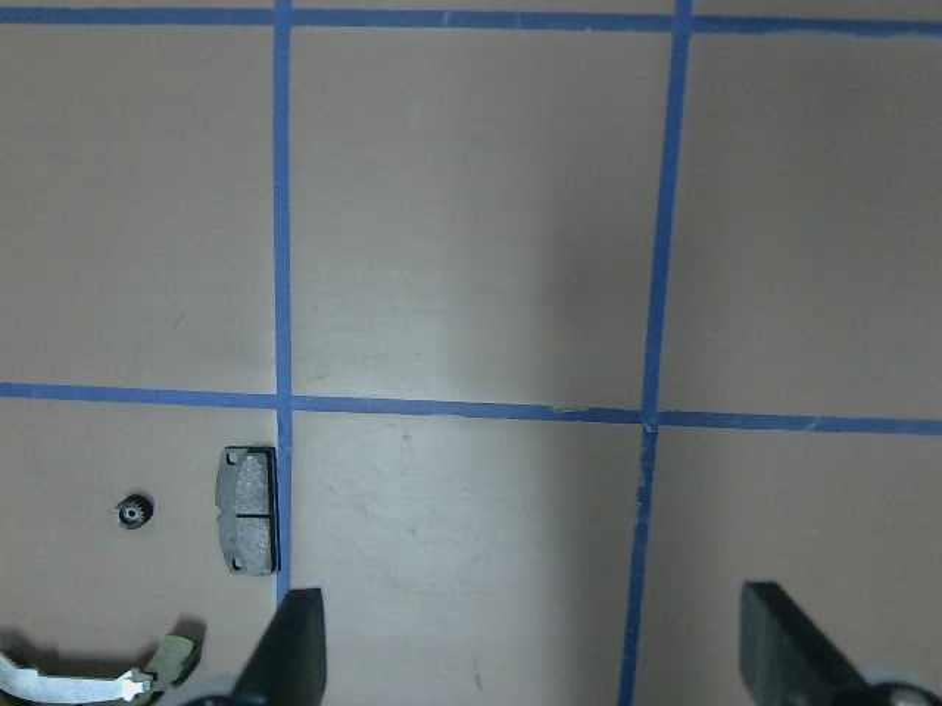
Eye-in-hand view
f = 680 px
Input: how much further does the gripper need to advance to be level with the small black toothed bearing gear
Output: The small black toothed bearing gear: 29.9 cm.
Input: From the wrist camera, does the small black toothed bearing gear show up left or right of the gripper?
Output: The small black toothed bearing gear? left.
